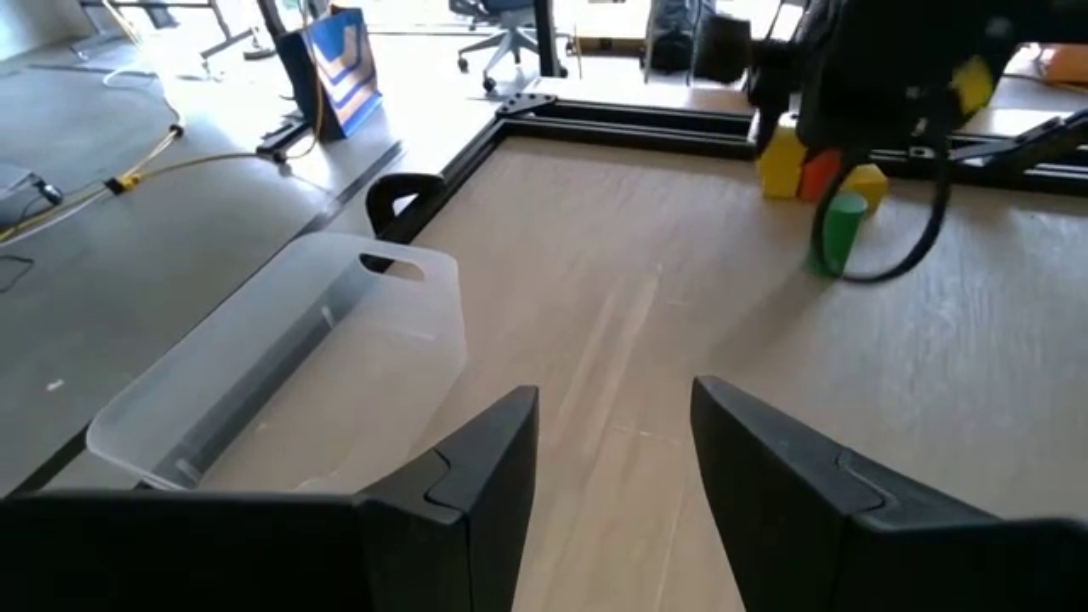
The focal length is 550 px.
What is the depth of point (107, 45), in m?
4.002
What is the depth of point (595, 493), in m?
0.327
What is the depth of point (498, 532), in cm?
6.8
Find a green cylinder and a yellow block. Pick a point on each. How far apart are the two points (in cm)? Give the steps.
Green cylinder: at (847, 206), depth ≈ 40.5 cm
Yellow block: at (871, 181), depth ≈ 47.2 cm
Gap in the image plane ≈ 6.7 cm
Depth gap = 47.2 - 40.5 = 6.7 cm
Distance = sqrt(gap in the image plane^2 + depth gap^2) = sqrt(6.7^2 + 6.7^2) = 9.5 cm
